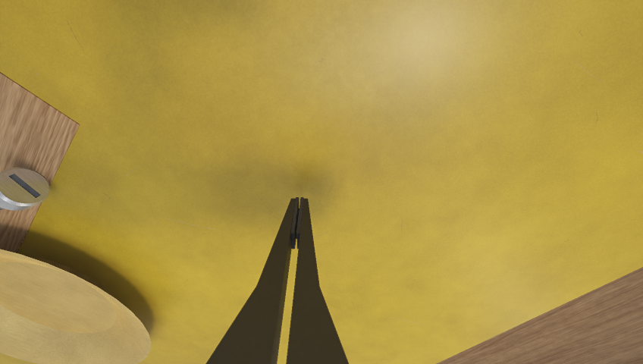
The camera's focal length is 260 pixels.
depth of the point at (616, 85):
4.5 inches
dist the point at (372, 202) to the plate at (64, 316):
11.5 inches
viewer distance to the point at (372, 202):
6.1 inches
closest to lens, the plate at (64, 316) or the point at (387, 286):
The point at (387, 286)
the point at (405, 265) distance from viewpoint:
7.3 inches
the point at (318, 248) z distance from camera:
7.0 inches
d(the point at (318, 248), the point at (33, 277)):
8.9 inches
